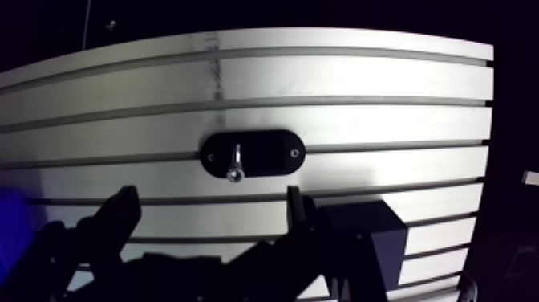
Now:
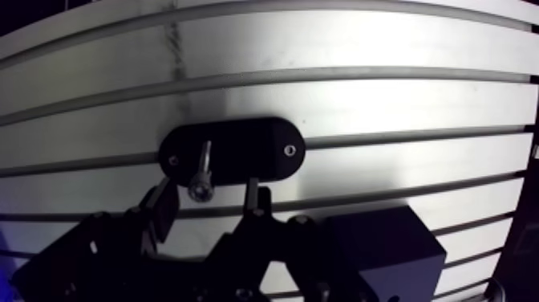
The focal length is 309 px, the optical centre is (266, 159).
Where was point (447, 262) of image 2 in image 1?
[419, 252]
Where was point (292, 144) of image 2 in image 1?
[296, 148]
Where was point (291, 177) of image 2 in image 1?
[294, 173]
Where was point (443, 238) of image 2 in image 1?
[414, 230]
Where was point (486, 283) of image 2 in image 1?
[458, 276]
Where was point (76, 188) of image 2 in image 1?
[126, 178]
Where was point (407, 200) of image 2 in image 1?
[382, 196]
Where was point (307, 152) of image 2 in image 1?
[306, 155]
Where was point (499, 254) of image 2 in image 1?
[467, 249]
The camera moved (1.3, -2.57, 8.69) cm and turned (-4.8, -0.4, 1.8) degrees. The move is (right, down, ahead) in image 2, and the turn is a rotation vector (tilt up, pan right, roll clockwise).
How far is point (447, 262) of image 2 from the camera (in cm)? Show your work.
Match in image 1: (419, 252)
Lens distortion: too large to triangulate
Estimated depth ~ 27.7 cm
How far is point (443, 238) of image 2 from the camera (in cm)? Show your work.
Match in image 1: (414, 230)
Lens distortion: too large to triangulate
Estimated depth ~ 26.4 cm
